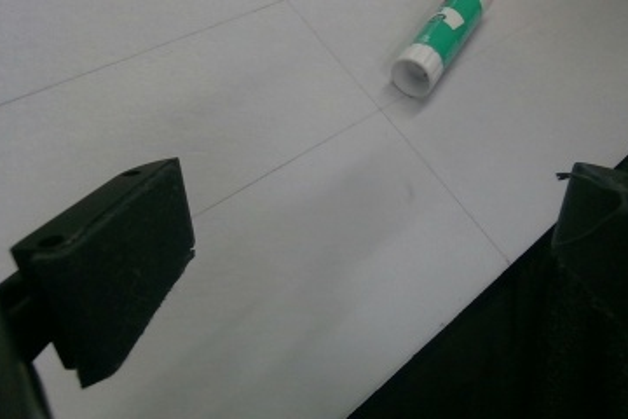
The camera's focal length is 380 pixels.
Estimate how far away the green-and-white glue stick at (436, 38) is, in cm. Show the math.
Physical size ≈ 2.3 cm
Endpoints: (422, 28), (456, 52)
Size in the image = √((456 - 422)² + (52 - 28)²) = 42 px
Depth = focal length · physical size / size in the image = 380 · 2.3 / 42 = 20.8 cm
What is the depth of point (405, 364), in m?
0.16
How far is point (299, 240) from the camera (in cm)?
17.4
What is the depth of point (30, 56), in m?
0.18
